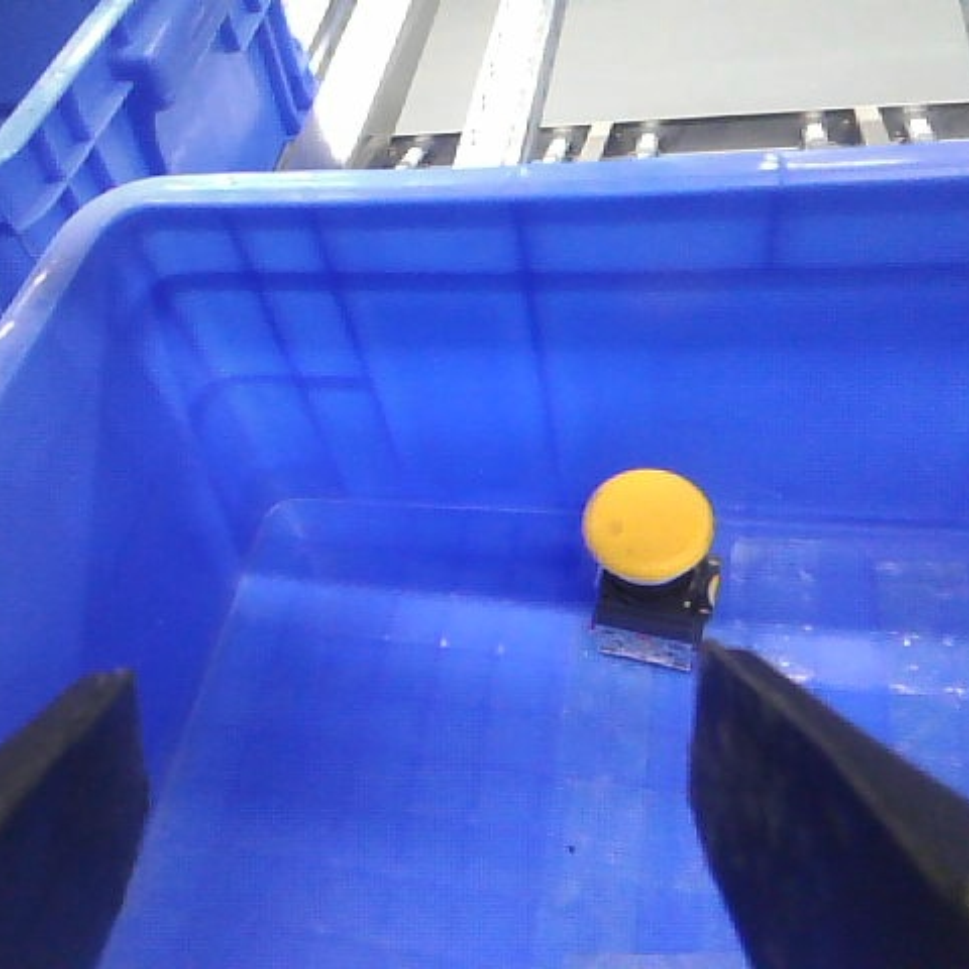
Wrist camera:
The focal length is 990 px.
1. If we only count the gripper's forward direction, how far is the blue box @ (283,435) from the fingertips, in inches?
10.5 in
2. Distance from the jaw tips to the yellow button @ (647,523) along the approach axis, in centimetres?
16.6 cm
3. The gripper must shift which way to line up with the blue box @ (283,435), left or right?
left
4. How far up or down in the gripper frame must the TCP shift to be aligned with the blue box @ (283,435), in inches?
down by 2.1 in
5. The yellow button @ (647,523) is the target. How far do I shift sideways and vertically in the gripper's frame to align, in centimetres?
right by 7.1 cm, down by 4.8 cm
